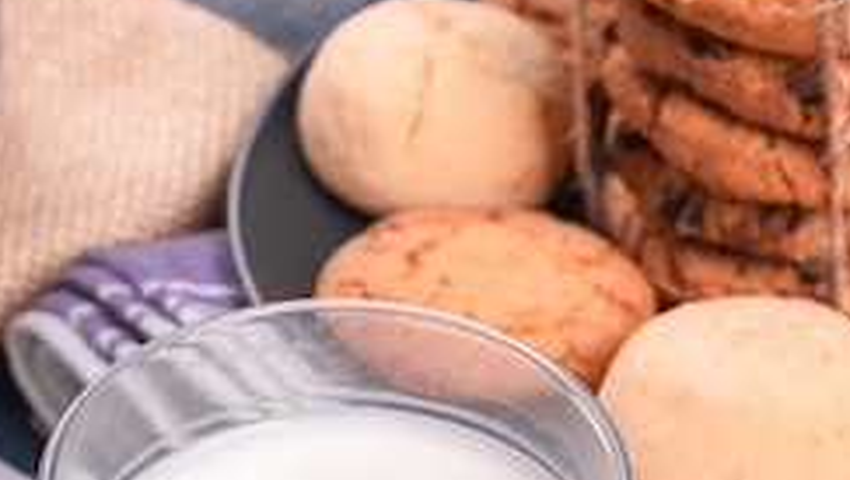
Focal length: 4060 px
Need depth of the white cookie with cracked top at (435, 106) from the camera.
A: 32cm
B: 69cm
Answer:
B: 69cm
